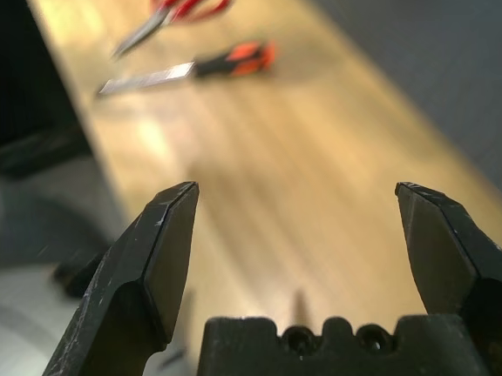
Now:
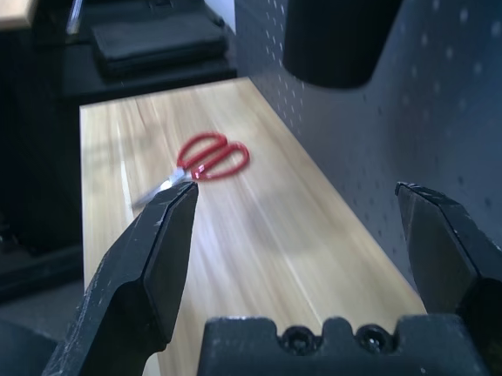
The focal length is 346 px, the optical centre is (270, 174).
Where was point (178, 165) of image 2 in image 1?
[151, 7]
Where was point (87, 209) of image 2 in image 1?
[64, 57]
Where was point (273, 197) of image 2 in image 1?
[261, 34]
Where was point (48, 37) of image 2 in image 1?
out of view
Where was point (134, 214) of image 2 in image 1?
[119, 59]
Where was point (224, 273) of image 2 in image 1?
[228, 105]
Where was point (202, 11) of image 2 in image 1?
out of view
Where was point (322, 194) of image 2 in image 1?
[311, 29]
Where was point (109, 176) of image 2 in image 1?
[77, 22]
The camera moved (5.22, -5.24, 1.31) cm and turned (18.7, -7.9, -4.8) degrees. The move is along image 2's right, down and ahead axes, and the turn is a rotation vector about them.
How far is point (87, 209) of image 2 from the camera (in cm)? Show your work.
Same point in image 1: (64, 57)
Lens distortion: small
Corrected for the turn = (64, 57) rotated by (-18.7, 7.9, 4.8) degrees = (138, 165)
Shift in x = 138 - 87 = 51 px
Pixels from centre = 138 - 270 = -132 px
Depth = (focal length × move right - pixels from centre × move ahead) / shift = (346 × 5.22 - (-132) × 1.31) / 51 = (1806.12 - (-172.92)) / 51 = 1979.04 / 51 = 38.8 cm
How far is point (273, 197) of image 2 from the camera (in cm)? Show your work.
Same point in image 1: (261, 34)
Lens distortion: small
Corrected for the turn = (261, 34) rotated by (-18.7, 7.9, 4.8) degrees = (315, 155)
Shift in x = 315 - 273 = 42 px
Pixels from centre = 315 - 270 = 45 px
Depth = (focal length × move right - pixels from centre × move ahead) / shift = (346 × 5.22 - 45 × 1.31) / 42 = (1806.12 - 58.95) / 42 = 1747.17 / 42 = 41.6 cm
